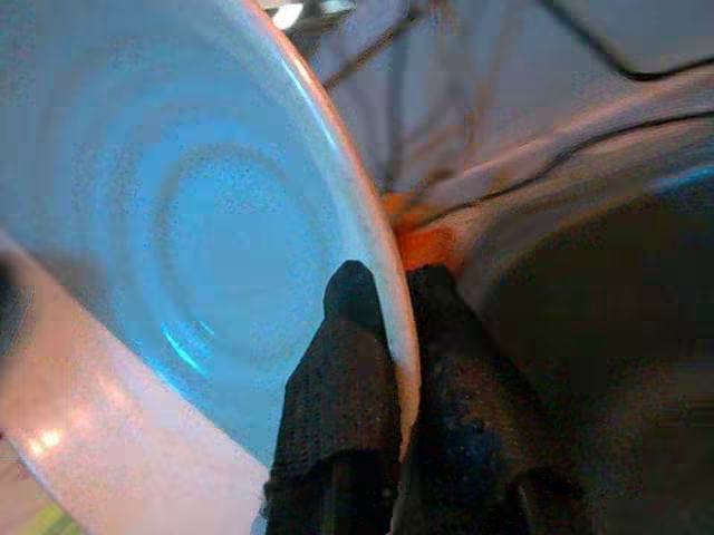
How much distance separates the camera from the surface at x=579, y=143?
401 mm.
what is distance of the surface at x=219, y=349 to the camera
155 mm.
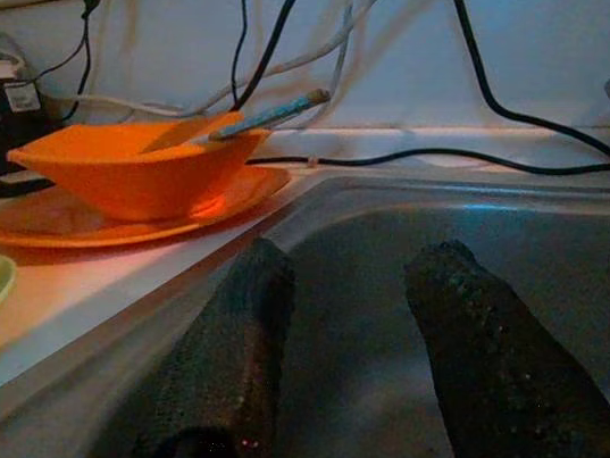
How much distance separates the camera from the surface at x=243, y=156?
329 mm.
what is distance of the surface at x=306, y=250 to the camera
308 mm.
